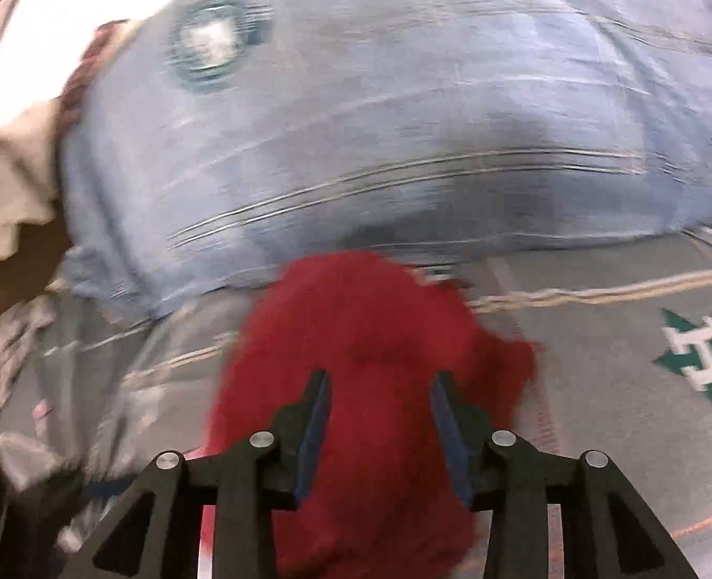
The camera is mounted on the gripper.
the point at (483, 50) or the point at (299, 234) farther away ... point at (299, 234)
the point at (559, 403) depth (from camera) (millimetres) ... 167
the point at (243, 45) distance from the point at (299, 234) (millimetres) ... 243
viewer distance to the point at (558, 112) (millimetres) ... 227
